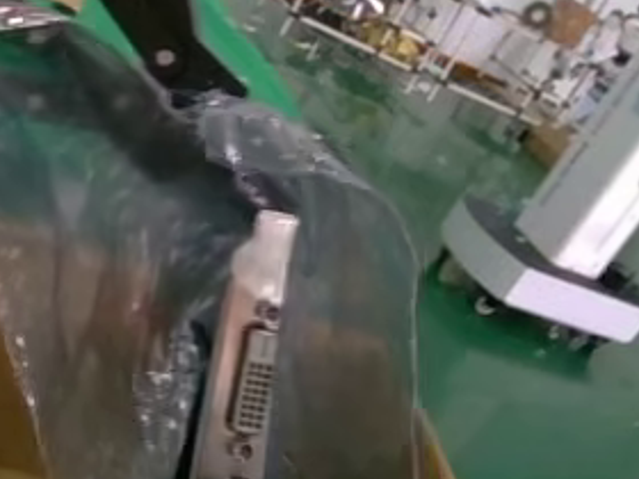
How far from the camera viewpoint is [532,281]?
3.17 metres

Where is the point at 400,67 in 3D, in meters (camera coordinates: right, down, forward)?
(0.542, -1.195, 6.301)

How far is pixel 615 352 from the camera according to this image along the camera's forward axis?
3.71m

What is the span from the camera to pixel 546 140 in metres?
6.34

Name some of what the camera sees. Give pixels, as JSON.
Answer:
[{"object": "card", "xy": [256, 356]}]

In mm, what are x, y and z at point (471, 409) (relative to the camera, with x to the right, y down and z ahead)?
(415, 476, 2643)

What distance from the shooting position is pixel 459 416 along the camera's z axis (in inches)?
101.64

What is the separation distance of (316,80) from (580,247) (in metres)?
2.26

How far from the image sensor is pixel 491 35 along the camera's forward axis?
684.9cm

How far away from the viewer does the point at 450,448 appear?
7.880 ft

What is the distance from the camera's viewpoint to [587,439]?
2.88 m

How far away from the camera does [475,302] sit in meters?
3.37
